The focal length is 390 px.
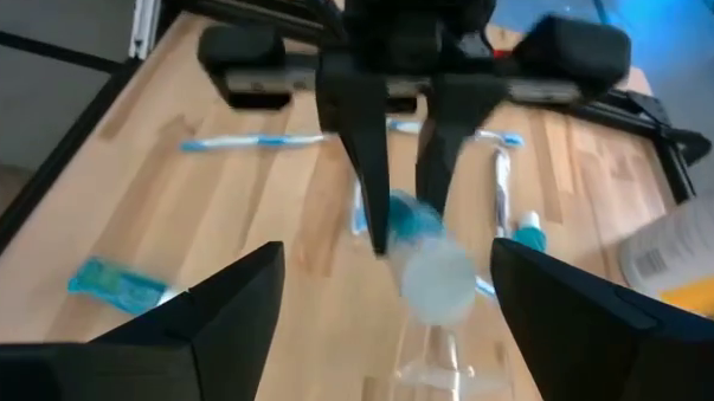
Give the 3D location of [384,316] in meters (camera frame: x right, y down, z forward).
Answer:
(0.025, 0.108, 0.360)

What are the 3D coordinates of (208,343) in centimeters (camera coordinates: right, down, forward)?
(-2.4, 2.4, 6.4)

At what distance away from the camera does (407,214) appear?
14.9 centimetres

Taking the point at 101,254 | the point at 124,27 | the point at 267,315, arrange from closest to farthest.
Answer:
the point at 267,315, the point at 101,254, the point at 124,27

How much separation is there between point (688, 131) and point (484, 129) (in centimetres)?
32.0

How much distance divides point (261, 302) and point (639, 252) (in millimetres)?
474

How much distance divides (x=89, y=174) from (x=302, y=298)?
241 millimetres

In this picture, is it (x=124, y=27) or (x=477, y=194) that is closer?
(x=477, y=194)

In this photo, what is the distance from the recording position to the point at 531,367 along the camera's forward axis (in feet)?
0.291

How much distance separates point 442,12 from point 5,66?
1.851 metres

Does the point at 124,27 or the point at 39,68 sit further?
the point at 124,27

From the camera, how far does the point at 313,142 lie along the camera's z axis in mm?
449

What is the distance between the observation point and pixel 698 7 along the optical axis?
298.0cm

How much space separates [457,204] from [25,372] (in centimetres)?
43.4

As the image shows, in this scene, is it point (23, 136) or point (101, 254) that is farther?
point (23, 136)

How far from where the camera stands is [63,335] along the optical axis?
0.300m

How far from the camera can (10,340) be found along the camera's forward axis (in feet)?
0.959

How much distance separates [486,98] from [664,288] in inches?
15.05

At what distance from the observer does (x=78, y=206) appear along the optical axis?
1.163 ft

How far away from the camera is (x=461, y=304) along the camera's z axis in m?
0.111

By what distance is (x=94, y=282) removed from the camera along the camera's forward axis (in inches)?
11.98

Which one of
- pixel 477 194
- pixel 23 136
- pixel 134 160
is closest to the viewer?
pixel 134 160

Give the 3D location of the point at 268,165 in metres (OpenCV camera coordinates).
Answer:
(-0.097, -0.039, 0.421)
